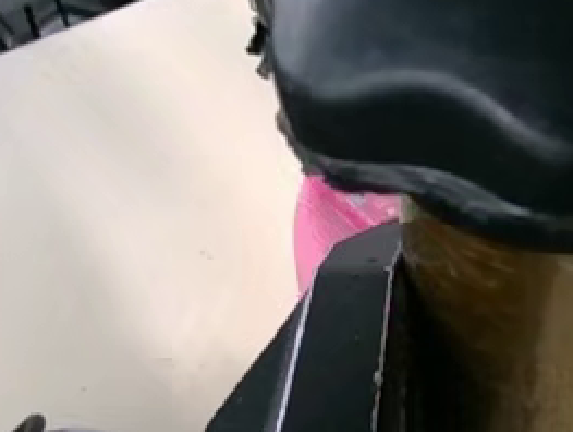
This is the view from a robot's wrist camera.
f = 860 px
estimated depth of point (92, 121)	63.6cm
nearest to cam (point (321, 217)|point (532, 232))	point (532, 232)
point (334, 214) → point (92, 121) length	37.4cm
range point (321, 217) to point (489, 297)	24.1cm
